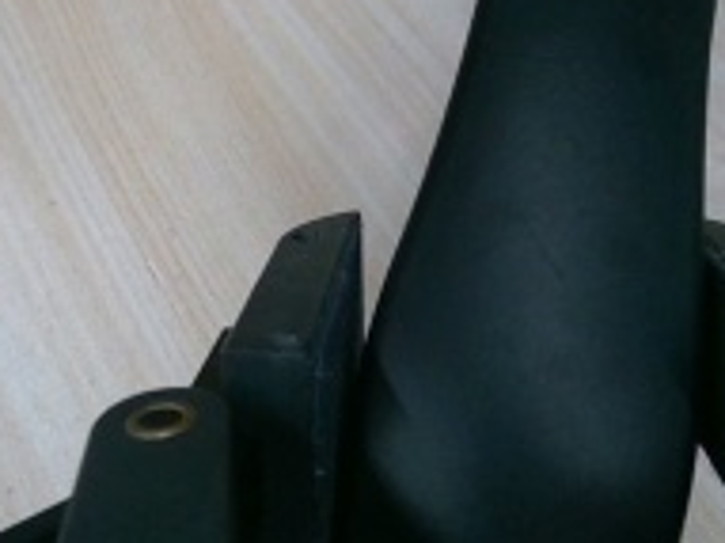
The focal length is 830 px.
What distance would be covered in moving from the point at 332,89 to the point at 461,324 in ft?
0.41

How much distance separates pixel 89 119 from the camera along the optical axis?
0.661 ft

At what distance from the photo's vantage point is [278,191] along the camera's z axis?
19.2cm

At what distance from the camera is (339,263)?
0.09m

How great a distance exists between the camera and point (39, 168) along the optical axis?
0.20m

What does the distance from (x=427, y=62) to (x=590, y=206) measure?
121 millimetres

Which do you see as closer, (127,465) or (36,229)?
(127,465)

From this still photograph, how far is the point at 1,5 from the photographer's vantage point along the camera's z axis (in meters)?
0.21

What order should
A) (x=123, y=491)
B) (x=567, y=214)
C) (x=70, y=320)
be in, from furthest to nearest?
(x=70, y=320) → (x=567, y=214) → (x=123, y=491)

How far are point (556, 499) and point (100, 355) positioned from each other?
13.2cm

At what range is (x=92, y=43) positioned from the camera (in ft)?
0.68

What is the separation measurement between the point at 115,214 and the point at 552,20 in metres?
0.13

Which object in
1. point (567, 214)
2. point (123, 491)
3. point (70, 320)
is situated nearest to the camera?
point (123, 491)

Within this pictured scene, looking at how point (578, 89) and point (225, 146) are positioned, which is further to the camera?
point (225, 146)

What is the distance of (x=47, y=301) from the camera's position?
190 mm

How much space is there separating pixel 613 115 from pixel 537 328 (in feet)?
0.09

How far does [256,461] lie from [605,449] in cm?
3.2

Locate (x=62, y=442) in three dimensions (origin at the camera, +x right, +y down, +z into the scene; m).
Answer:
(-0.062, 0.035, 0.181)

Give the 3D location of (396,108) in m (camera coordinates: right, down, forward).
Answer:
(0.009, -0.039, 0.196)

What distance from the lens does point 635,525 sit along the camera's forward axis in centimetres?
7.5

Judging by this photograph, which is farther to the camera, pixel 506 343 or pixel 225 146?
pixel 225 146

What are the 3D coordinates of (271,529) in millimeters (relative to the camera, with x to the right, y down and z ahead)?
(-8, 23, 78)

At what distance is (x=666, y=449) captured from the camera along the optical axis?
78mm
